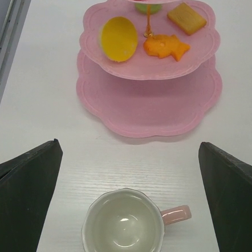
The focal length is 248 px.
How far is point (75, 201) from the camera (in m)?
0.367
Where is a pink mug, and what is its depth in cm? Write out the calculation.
Position in the image: (125, 226)
Edge pixels: (85, 220), (183, 220)
Size in the image = 183 − 85 = 98 px
Real size ≈ 10.6 cm
Depth = focal length × real size / size in the image = 248 × 10.6 / 98 = 26.8 cm
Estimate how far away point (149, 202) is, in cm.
26.2
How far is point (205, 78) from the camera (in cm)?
45.0
